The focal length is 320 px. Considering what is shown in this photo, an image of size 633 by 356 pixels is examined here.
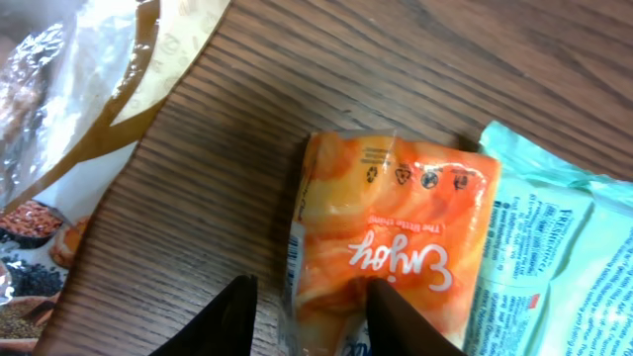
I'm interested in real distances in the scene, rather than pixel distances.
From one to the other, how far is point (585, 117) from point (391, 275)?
95 millimetres

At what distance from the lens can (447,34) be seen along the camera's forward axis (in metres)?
0.11

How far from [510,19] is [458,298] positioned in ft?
0.31

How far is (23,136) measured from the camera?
0.08 m

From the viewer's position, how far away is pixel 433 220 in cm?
8.5

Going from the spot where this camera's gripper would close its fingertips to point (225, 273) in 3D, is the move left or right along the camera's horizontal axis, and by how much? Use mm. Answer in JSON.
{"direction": "left", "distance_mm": 30}

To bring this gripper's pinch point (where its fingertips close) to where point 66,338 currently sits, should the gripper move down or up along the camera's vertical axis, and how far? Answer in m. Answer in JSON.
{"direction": "down", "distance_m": 0.021}

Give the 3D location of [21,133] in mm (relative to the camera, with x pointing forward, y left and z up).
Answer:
(83, 77, 11)

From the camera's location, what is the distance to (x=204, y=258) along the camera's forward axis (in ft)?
0.36

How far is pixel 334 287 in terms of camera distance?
0.280ft

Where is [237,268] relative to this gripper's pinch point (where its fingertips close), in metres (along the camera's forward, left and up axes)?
(0.016, 0.026, 0.003)

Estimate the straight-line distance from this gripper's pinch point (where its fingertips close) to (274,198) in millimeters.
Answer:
34

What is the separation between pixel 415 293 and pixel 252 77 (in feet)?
0.27

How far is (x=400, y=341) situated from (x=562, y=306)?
2.68 inches

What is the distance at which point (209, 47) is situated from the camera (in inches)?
4.10

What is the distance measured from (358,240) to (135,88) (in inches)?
3.09

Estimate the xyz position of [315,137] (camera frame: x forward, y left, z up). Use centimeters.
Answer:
(9.2, 0.0, 1.1)

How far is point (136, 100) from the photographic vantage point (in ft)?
0.32

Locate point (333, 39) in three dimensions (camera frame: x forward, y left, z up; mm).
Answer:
(107, -7, 46)

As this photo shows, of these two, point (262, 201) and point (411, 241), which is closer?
point (411, 241)

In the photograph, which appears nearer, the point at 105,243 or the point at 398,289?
the point at 398,289

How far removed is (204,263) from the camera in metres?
0.11

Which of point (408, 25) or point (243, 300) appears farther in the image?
point (408, 25)

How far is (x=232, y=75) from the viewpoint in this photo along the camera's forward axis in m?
0.10
